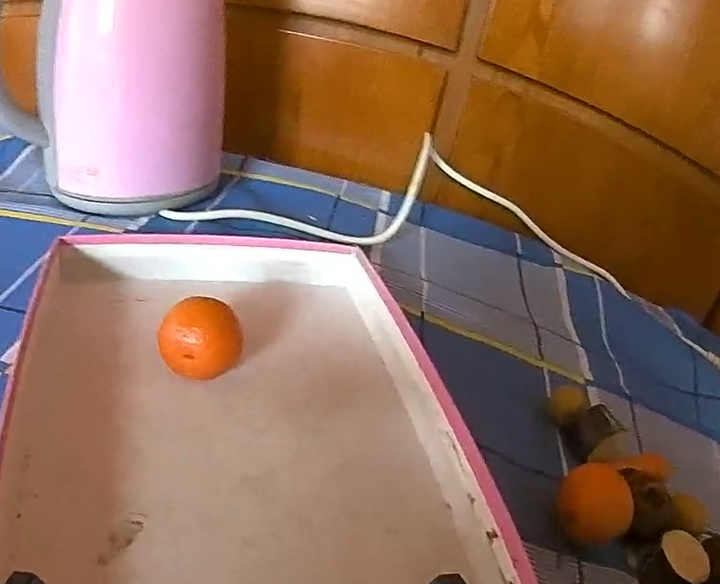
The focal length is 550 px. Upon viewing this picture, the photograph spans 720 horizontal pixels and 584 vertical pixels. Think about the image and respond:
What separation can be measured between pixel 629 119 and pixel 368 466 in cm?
45.8

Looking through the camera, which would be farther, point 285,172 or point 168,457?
point 285,172

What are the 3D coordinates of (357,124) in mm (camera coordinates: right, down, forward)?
(4, -167, 531)

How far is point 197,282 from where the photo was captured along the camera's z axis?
31.6cm

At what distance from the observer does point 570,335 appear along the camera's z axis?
0.415 metres

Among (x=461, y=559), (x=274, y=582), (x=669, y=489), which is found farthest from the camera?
(x=669, y=489)

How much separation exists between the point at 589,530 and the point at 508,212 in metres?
0.362

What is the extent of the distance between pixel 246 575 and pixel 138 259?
0.657 ft

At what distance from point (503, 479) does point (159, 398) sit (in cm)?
17.1

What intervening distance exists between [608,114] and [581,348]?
252 millimetres

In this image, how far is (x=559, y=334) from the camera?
0.407m

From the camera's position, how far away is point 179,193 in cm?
39.3

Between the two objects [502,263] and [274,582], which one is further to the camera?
[502,263]

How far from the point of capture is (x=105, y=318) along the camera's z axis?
0.882 feet

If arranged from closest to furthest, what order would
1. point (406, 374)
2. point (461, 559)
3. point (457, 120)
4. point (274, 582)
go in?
point (274, 582) < point (461, 559) < point (406, 374) < point (457, 120)

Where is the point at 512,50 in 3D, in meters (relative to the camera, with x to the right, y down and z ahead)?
(0.154, -0.236, 0.479)

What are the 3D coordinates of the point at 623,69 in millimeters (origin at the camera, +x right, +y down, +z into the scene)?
(266, -230, 467)

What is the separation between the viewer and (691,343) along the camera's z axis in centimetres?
48.9

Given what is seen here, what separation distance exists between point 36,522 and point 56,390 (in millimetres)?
71

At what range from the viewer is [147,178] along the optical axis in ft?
1.222

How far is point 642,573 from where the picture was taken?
229 millimetres

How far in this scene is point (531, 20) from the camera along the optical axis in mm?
461

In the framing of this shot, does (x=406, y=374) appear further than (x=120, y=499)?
Yes
